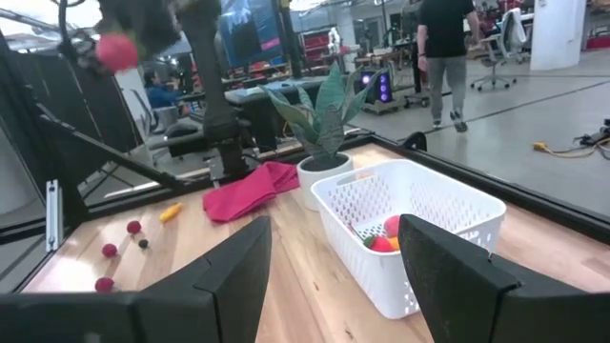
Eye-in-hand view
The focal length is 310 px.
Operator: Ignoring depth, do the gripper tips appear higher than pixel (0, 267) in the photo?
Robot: Yes
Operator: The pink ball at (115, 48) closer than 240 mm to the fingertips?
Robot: No
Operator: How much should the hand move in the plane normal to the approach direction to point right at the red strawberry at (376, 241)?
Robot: Right by 7.1 cm; down by 14.6 cm
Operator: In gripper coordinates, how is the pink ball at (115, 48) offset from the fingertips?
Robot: Left by 22.2 cm; up by 6.6 cm; forward by 27.0 cm
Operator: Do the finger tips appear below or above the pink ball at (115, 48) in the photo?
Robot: Below
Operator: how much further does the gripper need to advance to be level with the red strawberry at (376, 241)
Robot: 21.5 cm
